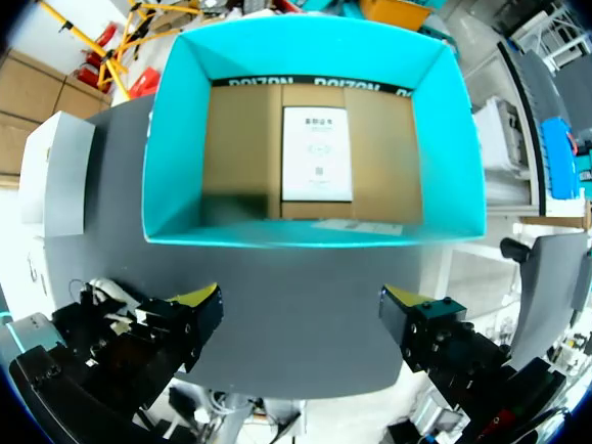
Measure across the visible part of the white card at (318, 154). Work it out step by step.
True size ≈ 11.2 cm
Opposite edges: (282, 154), (350, 154)
Apparent size = 350 - 282 = 68 px
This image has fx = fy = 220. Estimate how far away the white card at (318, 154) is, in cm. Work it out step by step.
Distance from the camera = focal length * true size / apparent size = 220 * 11.2 / 68 = 36.2 cm
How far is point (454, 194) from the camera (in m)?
0.259
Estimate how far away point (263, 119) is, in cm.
34.3
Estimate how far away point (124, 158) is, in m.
0.344
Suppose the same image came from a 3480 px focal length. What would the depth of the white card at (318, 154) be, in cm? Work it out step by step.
Distance from the camera = focal length * true size / apparent size = 3480 * 11.2 / 68 = 573.2 cm
